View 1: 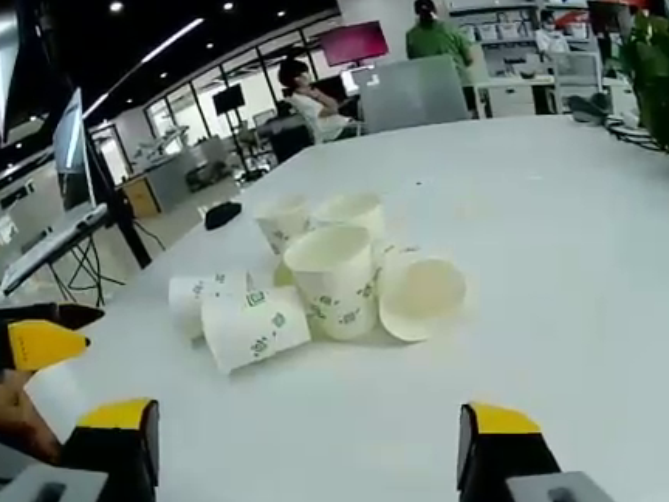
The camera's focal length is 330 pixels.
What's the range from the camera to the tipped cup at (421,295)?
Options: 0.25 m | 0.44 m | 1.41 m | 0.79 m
0.25 m
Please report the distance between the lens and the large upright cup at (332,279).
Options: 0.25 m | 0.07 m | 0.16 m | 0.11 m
0.25 m
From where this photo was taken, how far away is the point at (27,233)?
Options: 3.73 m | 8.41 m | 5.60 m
3.73 m
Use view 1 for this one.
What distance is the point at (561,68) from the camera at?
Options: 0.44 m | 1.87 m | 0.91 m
1.87 m
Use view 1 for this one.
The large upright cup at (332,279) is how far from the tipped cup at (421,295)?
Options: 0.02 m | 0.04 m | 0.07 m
0.07 m
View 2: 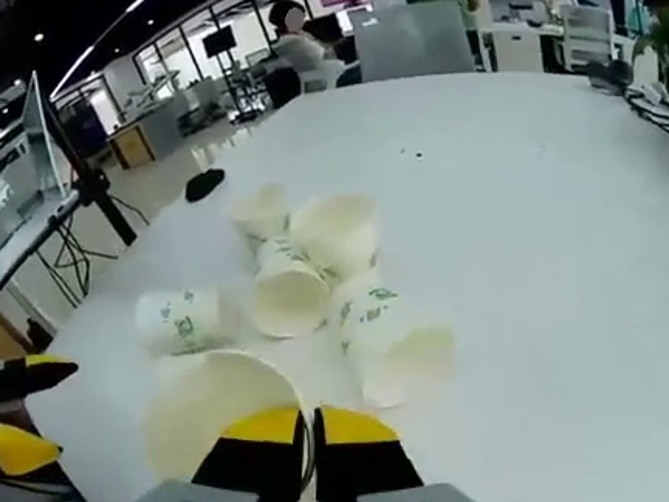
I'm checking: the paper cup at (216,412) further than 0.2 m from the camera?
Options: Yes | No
No
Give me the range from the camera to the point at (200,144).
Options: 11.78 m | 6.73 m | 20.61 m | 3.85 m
3.85 m
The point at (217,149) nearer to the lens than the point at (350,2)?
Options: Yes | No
No
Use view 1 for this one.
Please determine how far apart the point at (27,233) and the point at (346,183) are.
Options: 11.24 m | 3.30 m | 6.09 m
6.09 m
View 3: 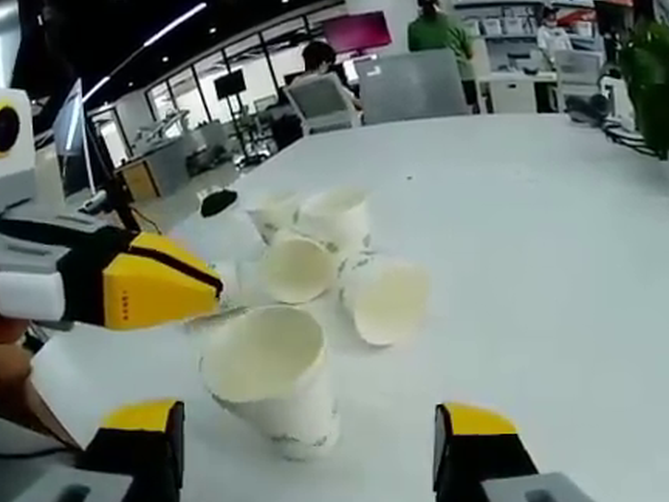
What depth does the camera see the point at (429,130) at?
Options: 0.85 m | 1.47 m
0.85 m
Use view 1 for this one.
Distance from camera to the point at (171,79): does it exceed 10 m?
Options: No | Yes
No
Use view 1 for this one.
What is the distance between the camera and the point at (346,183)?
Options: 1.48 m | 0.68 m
0.68 m
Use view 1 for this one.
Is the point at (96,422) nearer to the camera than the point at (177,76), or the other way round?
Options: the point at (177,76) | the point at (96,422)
the point at (96,422)
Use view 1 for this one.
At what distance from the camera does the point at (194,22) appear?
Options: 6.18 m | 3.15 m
3.15 m
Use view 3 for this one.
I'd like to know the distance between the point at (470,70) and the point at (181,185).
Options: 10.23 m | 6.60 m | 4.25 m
4.25 m
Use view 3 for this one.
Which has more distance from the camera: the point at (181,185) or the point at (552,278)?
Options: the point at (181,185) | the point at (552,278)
the point at (181,185)
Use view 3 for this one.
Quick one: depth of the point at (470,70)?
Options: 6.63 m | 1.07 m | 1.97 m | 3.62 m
1.97 m
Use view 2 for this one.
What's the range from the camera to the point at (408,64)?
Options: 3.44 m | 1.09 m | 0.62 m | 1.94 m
1.09 m
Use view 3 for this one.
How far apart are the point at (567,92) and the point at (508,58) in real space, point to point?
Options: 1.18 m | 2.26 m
2.26 m
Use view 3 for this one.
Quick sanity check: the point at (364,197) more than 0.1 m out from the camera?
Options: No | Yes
Yes
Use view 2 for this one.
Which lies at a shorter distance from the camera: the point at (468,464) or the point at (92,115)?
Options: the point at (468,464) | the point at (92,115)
the point at (468,464)
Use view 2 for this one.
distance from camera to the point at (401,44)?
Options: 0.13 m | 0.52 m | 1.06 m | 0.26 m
1.06 m
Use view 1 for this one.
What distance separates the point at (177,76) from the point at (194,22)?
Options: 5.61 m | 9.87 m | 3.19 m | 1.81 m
1.81 m
